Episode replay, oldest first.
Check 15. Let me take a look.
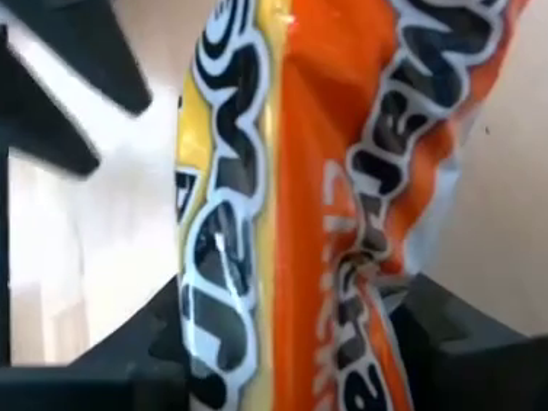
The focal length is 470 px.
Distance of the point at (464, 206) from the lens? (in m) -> 0.12 meters
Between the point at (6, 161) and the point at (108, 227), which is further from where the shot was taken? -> The point at (6, 161)
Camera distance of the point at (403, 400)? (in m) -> 0.07 meters
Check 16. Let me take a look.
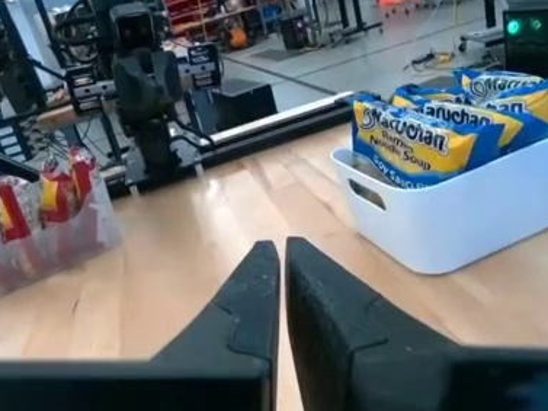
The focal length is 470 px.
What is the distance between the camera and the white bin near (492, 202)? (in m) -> 0.36 meters
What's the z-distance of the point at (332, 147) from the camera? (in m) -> 0.69 meters
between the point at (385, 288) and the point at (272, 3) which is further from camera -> The point at (272, 3)
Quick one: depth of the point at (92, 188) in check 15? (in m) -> 0.24 meters
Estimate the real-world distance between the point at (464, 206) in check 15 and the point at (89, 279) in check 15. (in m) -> 0.18 meters
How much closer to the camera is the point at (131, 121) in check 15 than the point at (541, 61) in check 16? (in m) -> 2.60 meters
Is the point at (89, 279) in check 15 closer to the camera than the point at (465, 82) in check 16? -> Yep
